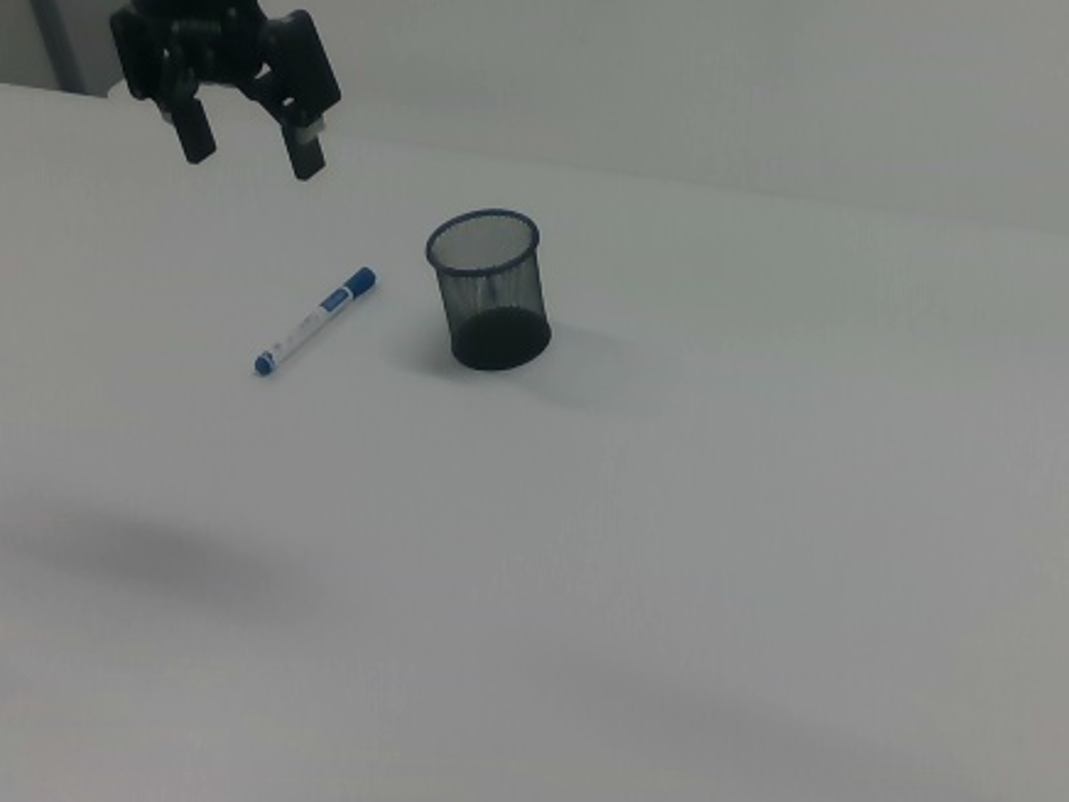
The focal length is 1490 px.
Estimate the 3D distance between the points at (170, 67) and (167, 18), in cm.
5.9
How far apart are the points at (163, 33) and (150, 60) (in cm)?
4.0
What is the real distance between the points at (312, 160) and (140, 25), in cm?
13.7
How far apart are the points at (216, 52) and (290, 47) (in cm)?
5.0
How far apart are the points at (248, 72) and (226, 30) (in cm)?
2.9
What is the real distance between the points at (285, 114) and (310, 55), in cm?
4.0
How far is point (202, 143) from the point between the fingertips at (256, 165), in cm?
4.5
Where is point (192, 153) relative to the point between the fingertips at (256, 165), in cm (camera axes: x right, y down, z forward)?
-4.3, -0.8, 1.2
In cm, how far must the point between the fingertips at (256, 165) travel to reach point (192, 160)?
4.6
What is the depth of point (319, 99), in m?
0.86
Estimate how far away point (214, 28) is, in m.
0.86
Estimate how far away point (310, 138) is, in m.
0.89
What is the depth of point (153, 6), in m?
0.84
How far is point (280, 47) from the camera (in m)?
0.84
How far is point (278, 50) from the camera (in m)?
0.84
